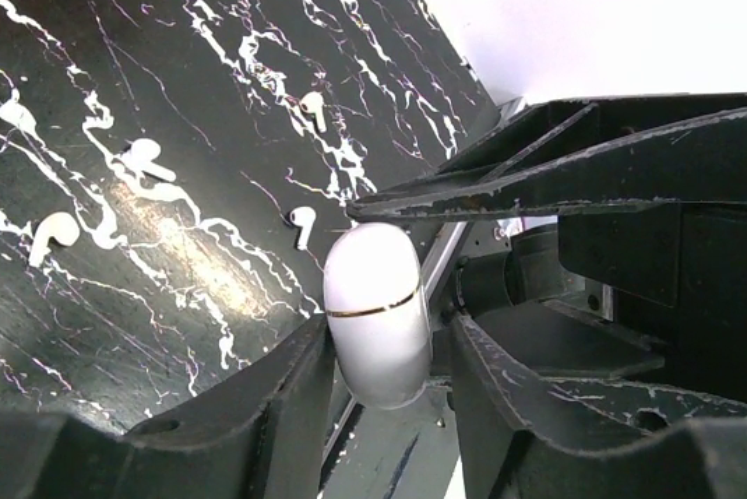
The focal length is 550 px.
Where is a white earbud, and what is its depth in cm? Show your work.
Position in the image: (62, 228)
Edge pixels: (31, 248), (74, 221)
Apparent size = sqrt((74 - 31)^2 + (248 - 221)^2) = 51 px
Actual size ≈ 2.5 cm
Distance = focal length * actual size / apparent size = 550 * 2.5 / 51 = 27.0 cm
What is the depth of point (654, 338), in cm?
16.3
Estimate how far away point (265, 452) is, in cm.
7.0
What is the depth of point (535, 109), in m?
0.177
